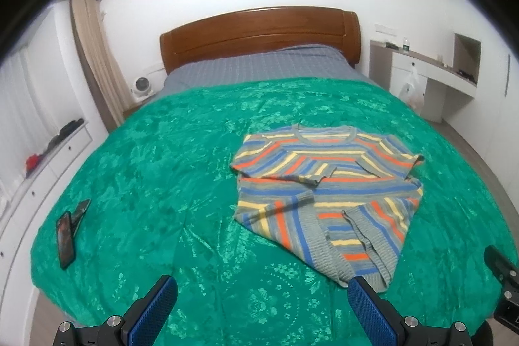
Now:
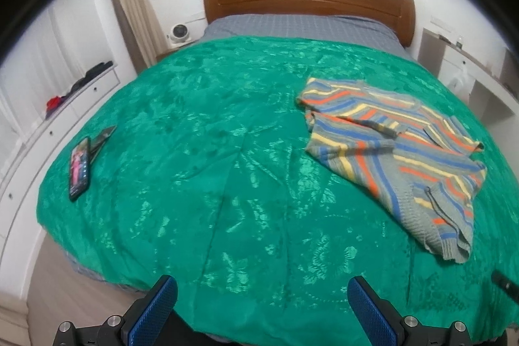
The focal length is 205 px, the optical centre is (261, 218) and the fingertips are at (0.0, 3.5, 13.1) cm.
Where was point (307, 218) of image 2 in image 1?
[234, 278]
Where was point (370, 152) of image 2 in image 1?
[290, 207]
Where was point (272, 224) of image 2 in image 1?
[209, 285]
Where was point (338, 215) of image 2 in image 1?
[259, 272]
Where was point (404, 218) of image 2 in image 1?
[316, 265]
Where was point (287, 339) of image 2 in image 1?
out of view
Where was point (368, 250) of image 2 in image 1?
[287, 296]
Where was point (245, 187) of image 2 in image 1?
[188, 258]
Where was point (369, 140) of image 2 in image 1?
[289, 195]
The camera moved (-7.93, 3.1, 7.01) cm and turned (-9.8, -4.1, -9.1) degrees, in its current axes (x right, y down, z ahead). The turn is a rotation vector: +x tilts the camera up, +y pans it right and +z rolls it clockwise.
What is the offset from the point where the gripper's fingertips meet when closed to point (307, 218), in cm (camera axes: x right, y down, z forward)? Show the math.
Match in image 1: (234, 278)
Lens distortion: small
Without the rotation = (234, 278) rotated by (9.8, 4.1, 9.1) degrees = (243, 238)
Disparity in x = 243 - 307 = -64 px
Pixels from centre = 243 - 261 = -18 px
Depth = (focal length * move right - pixels from centre * move ahead) / disparity = (205 * (-7.93) - (-18) * 7.01) / (-64) = (-1625.65 - (-126.18)) / (-64) = -1499.47 / (-64) = 23.4 cm
Right of the camera = (x - centre x) * depth / focal length = (307 - 261) * 23.4 / 205 = 5.3 cm
Down from the camera = (y - centre y) * depth / focal length = (218 - 218) * 23.4 / 205 = 0.0 cm
Offset = (right, down, depth) - fingertips = (5.3, 0.0, 23.4) - (0.0, 3.5, 13.1) = (5.3, -3.5, 10.3) cm
Would closing now pinch that exact spot? no
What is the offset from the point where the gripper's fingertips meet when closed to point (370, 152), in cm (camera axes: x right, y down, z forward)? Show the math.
Match in image 1: (290, 207)
Lens distortion: too large to triangulate
Depth ≈ 25.5 cm
Right of the camera ≈ 15.9 cm
Down from the camera ≈ -9.6 cm
Offset = (right, down, depth) - fingertips = (15.9, -9.6, 25.5) - (0.0, 3.5, 13.1) = (15.9, -13.1, 12.4) cm
Would closing now pinch that exact spot? no
